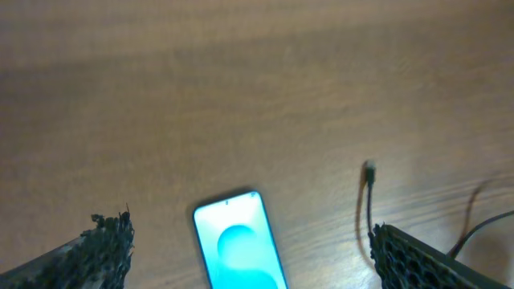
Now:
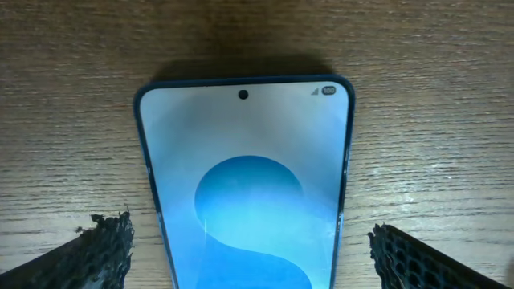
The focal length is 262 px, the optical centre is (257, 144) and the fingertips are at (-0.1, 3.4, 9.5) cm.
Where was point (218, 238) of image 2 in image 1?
[230, 265]
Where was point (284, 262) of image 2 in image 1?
[261, 274]
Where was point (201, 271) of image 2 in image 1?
[225, 283]
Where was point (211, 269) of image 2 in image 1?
[229, 281]
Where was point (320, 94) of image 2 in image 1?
[250, 197]
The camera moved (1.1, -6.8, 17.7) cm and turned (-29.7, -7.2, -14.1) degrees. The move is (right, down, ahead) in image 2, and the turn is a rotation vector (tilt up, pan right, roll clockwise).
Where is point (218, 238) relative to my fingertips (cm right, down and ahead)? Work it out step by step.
In image 1: (230, 265)
Lens distortion: small
Without the rotation = (230, 265) rotated by (29.7, 7.2, 14.1) degrees = (254, 117)
Shift in y = 117 − 238 = -121 px
Pixels from centre = 117 − 144 = -27 px
Depth = (focal length × move down − pixels from centre × move ahead) / shift = (262 × (-6.8) − (-27) × 17.7) / (-121) = (-1781.6 − (-477.9)) / (-121) = -1303.7 / (-121) = 10.8 cm
Right of the camera = (x − centre x) × depth / focal length = (218 − 257) × 10.8 / 262 = -1.6 cm
Down from the camera = (y − centre y) × depth / focal length = (238 − 144) × 10.8 / 262 = 3.9 cm
From the fingertips = (right, down, depth) − fingertips = (-1.6, 3.9, 10.8) − (-0.1, 3.4, 9.5) = (-1.5, 0.5, 1.3) cm
Between the fingers? maybe
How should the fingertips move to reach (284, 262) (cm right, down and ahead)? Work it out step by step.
In image 1: (261, 274)
Lens distortion: small
Without the rotation = (261, 274) rotated by (29.7, 7.2, 14.1) degrees = (280, 131)
Shift in y = 131 − 262 = -131 px
Pixels from centre = 131 − 144 = -13 px
Depth = (focal length × move down − pixels from centre × move ahead) / shift = (262 × (-6.8) − (-13) × 17.7) / (-131) = (-1781.6 − (-230.1)) / (-131) = -1551.5 / (-131) = 11.8 cm
Right of the camera = (x − centre x) × depth / focal length = (284 − 257) × 11.8 / 262 = 1.2 cm
Down from the camera = (y − centre y) × depth / focal length = (262 − 144) × 11.8 / 262 = 5.3 cm
From the fingertips = (right, down, depth) − fingertips = (1.2, 5.3, 11.8) − (-0.1, 3.4, 9.5) = (1.3, 1.9, 2.3) cm
Between the fingers? no
